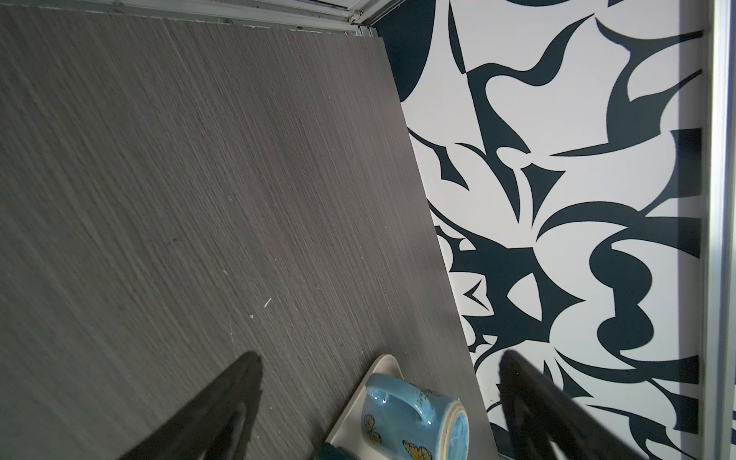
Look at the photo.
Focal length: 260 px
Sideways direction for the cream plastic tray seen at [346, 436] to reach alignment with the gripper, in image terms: right.
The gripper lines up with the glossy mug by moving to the right.
